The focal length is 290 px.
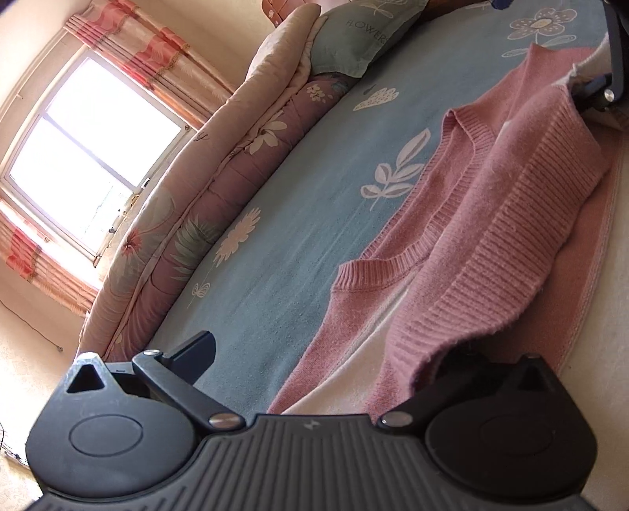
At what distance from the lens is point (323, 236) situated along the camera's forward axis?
342 mm

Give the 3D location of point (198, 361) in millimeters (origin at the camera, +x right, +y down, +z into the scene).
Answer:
(-50, 42, 119)

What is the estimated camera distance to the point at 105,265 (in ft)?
6.52

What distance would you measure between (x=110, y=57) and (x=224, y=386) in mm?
2525

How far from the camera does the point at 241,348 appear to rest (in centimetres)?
32.1

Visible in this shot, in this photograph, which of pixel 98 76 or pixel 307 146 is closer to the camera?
pixel 307 146

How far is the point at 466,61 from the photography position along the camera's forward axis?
330 millimetres

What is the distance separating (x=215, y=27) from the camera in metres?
1.65

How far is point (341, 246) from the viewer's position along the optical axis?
302 millimetres

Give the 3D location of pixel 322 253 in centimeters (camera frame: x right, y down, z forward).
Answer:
(1.2, -1.3, 32.3)

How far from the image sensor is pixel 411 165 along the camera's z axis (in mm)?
288

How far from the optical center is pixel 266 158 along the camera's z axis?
0.71 meters

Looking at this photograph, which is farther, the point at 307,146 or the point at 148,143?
the point at 148,143

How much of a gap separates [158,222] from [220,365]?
1.633 ft

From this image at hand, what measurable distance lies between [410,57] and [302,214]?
47.3cm

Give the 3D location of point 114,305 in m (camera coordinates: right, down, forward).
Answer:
(-0.550, 0.111, 0.679)

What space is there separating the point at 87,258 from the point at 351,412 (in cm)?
264.5

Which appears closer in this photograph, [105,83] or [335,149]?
[335,149]

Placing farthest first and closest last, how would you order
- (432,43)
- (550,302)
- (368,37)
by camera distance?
(368,37)
(432,43)
(550,302)

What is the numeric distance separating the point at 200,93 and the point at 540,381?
7.943ft

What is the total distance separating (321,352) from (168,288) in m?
0.61

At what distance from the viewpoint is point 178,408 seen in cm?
6.6

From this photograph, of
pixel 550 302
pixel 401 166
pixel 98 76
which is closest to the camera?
pixel 550 302
